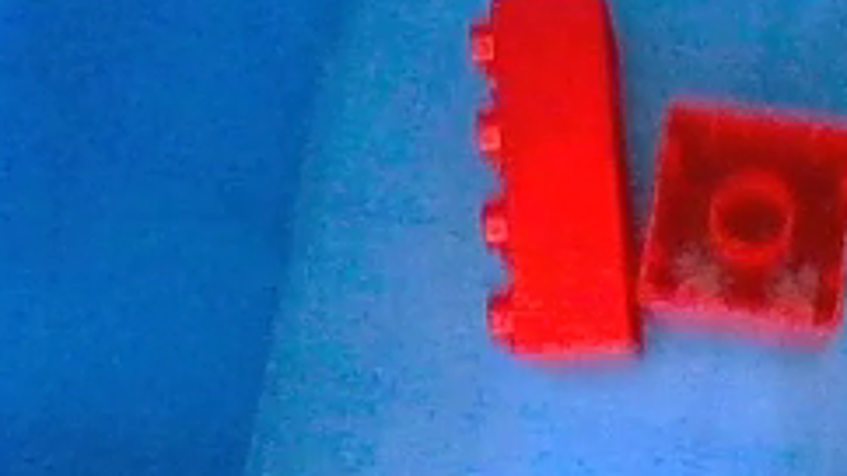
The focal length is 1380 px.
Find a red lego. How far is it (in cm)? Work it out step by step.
Pixel: (547, 127)
Edge pixels: (497, 173), (626, 163)
Size in pixels = √((626 − 497)² + (173 − 163)²) = 129 px
Actual size ≈ 2.1 cm
Depth = focal length × actual size ÷ size in pixels = 1380 × 2.1 ÷ 129 = 22.5 cm
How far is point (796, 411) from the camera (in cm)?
24.9
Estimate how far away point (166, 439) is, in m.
0.221
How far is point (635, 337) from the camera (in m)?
0.232
